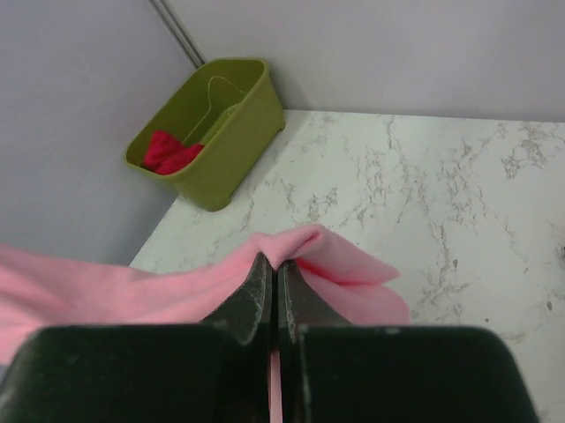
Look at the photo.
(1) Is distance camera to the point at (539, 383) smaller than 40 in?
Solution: Yes.
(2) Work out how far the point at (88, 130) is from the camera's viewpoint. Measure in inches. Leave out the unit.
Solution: 30.7
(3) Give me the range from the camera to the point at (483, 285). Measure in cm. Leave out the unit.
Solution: 51.1
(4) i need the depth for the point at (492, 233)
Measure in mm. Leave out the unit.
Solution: 547
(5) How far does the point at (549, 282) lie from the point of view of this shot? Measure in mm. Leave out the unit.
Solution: 478
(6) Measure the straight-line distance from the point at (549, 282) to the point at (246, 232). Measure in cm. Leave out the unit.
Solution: 53.8
